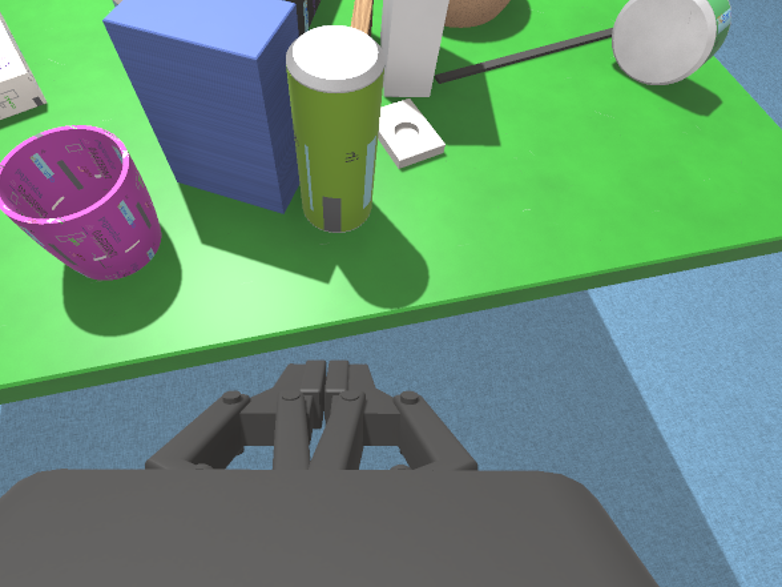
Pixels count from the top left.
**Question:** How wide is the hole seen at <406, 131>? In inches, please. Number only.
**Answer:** 0.9

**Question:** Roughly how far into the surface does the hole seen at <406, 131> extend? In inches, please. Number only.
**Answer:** 0.2

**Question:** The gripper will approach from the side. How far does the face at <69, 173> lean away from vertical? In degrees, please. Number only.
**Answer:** 3

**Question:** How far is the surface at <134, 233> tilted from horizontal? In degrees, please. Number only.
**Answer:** 86

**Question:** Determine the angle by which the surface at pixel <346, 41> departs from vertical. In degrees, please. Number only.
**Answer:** 90

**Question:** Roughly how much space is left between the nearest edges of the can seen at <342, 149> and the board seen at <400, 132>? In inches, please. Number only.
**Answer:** 1.5

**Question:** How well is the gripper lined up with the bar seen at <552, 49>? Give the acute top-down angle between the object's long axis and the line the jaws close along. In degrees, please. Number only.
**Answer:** 23

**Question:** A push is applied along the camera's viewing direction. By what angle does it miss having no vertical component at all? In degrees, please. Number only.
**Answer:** 62

